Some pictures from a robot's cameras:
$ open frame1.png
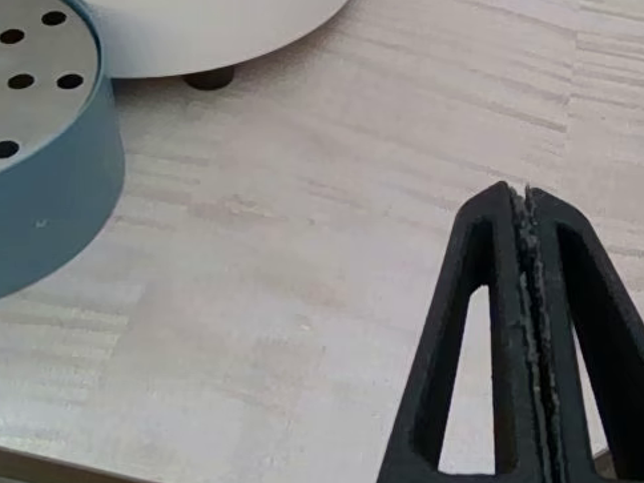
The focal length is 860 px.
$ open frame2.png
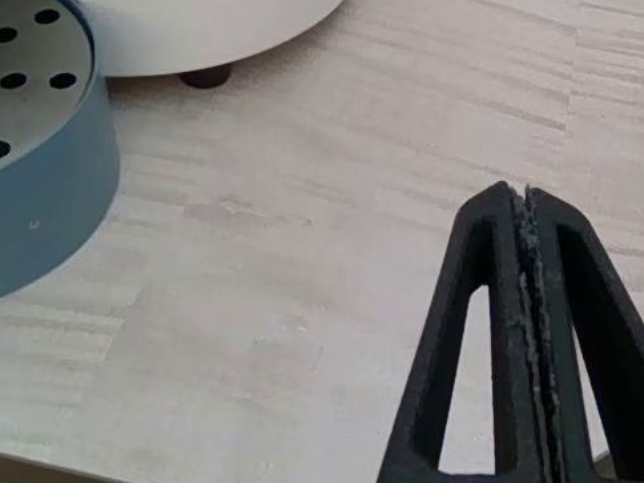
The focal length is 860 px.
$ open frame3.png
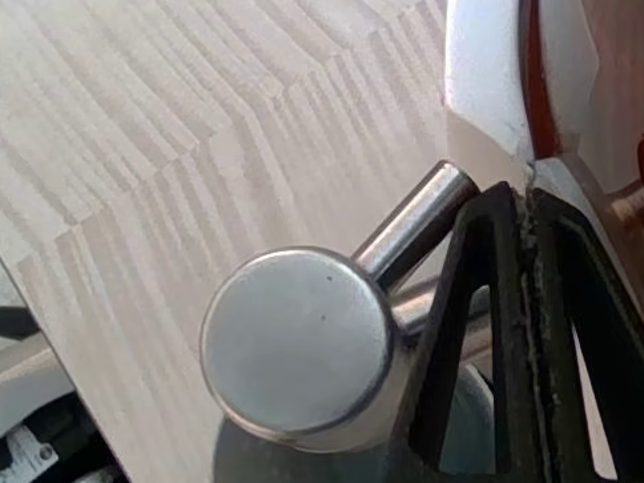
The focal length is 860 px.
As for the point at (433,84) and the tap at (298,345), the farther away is the point at (433,84).
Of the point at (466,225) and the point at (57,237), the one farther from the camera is the point at (57,237).
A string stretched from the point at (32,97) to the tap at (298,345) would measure 0.363m.
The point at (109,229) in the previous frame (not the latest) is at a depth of 0.310m.
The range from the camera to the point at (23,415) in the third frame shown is 0.962m.
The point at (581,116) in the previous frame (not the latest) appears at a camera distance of 0.363m.
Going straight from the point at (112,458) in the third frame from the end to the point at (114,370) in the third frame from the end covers 0.030m.
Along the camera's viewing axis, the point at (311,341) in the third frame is 0.107m out.
